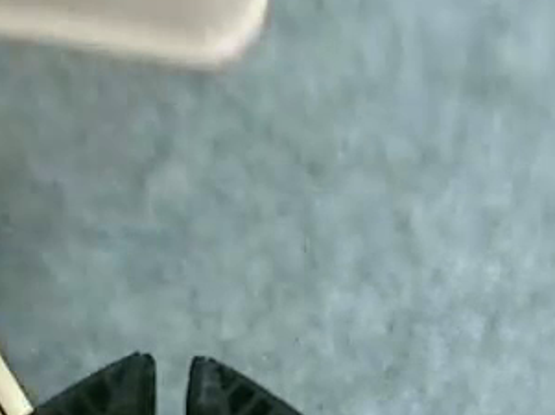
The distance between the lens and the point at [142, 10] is 19.6 centimeters.
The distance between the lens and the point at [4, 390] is 19.0 centimeters.
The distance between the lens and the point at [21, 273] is 19.9 centimeters.
